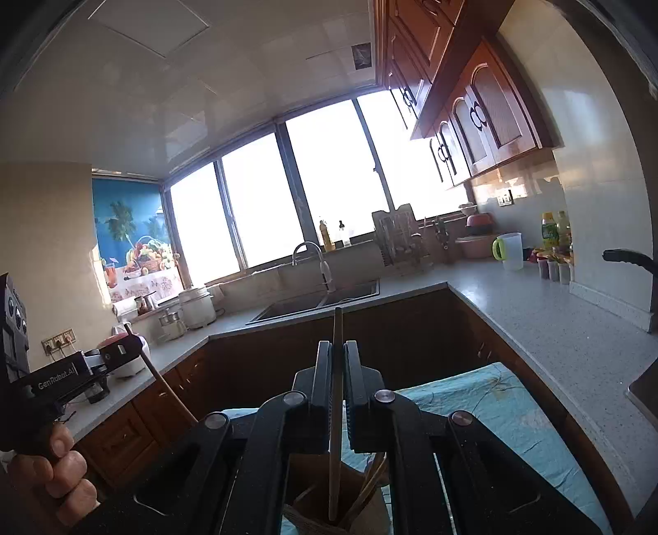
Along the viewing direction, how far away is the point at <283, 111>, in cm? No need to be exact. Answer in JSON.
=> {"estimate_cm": 174}
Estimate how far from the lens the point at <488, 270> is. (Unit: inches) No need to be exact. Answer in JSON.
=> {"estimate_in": 43}
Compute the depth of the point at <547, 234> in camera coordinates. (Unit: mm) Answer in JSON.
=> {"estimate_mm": 788}
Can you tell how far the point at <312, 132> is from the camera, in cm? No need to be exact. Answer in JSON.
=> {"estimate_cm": 181}
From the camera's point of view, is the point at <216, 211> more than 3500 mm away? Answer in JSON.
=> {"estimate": false}
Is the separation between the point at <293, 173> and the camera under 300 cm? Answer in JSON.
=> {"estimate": true}
